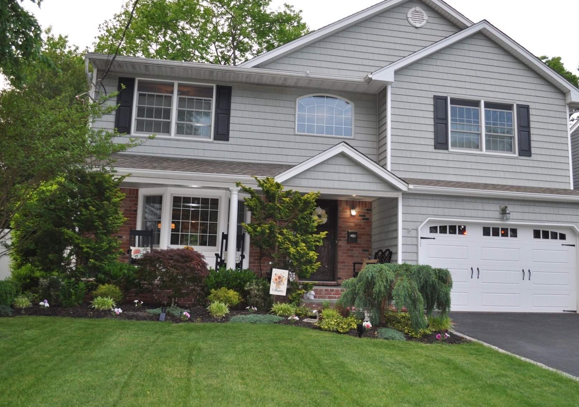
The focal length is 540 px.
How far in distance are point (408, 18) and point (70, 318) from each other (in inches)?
455

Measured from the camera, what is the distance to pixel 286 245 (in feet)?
32.4

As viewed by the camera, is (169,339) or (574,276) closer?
(169,339)

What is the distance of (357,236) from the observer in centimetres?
1381

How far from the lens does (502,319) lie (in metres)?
10.9

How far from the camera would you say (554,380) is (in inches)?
254

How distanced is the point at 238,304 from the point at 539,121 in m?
9.06

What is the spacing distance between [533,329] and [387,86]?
6.34m

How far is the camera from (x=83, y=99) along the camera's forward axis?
11.4 metres

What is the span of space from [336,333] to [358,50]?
8665 millimetres

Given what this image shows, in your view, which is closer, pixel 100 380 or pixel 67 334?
pixel 100 380

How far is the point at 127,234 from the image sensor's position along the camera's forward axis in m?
12.6

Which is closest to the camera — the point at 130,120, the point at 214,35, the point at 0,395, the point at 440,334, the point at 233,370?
the point at 0,395

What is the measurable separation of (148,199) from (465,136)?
7.87m

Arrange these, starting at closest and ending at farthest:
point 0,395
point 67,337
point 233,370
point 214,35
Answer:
point 0,395 < point 233,370 < point 67,337 < point 214,35

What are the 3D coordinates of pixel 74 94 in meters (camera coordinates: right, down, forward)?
(-7.18, -3.62, 17.83)

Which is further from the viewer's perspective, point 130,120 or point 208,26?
point 208,26

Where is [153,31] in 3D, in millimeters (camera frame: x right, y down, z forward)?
(-6305, -7977, 24760)

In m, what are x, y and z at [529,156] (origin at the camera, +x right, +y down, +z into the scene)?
(5.99, -1.17, 13.54)

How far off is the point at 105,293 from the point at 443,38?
33.5ft

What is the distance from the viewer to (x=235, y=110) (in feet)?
43.5

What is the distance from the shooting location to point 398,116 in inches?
513

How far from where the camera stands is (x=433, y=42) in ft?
48.7
